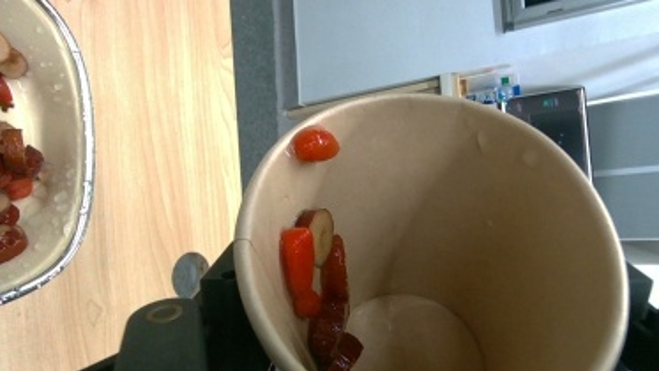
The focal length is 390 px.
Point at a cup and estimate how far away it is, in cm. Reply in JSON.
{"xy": [474, 227], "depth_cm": 12.0}
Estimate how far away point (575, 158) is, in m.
1.614
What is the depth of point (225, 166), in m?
0.449
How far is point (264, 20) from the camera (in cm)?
157.6
